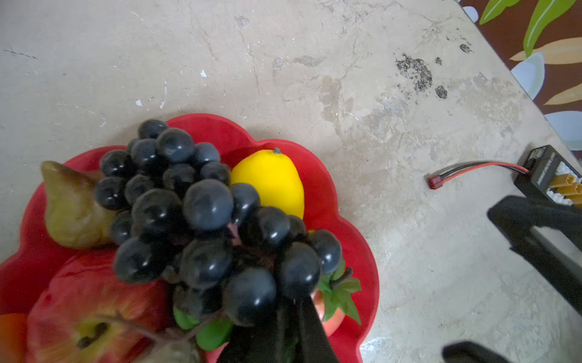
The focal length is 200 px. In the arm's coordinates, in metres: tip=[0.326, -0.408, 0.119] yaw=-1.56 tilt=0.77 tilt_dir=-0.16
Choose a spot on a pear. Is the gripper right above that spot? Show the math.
Pear: pixel (77, 221)
Where the gripper would land: (270, 270)
Error right in the picture ≈ -0.117 m
Error up in the picture ≈ 0.035 m
Picture right, in the arm's axes = (cos(yaw), sin(yaw)) = (cos(-1.56), sin(-1.56)) = (0.011, -1.000)
Picture up, in the arm's axes = (-sin(yaw), cos(yaw)) = (1.000, 0.011)
Move = error right × picture right + error up × picture up = -0.117 × (0.011, -1.000) + 0.035 × (1.000, 0.011) = (0.034, 0.117) m
Goal = tip + move = (0.326, -0.408) + (0.034, 0.117) = (0.360, -0.291) m
Distance to move = √(0.034² + 0.117²) = 0.122 m
Lined up (within 0.02 m)? 0.122 ≥ 0.02, so no
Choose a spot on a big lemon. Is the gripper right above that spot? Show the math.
Big lemon: pixel (267, 170)
Where the gripper would land: (270, 270)
Error right in the picture ≈ -0.008 m
Error up in the picture ≈ 0.068 m
Picture right, in the arm's axes = (cos(yaw), sin(yaw)) = (cos(-1.56), sin(-1.56)) = (0.011, -1.000)
Picture up, in the arm's axes = (-sin(yaw), cos(yaw)) = (1.000, 0.011)
Move = error right × picture right + error up × picture up = -0.008 × (0.011, -1.000) + 0.068 × (1.000, 0.011) = (0.068, 0.009) m
Goal = tip + move = (0.326, -0.408) + (0.068, 0.009) = (0.394, -0.399) m
Distance to move = √(0.068² + 0.009²) = 0.069 m
Lined up (within 0.02 m)? 0.069 ≥ 0.02, so no
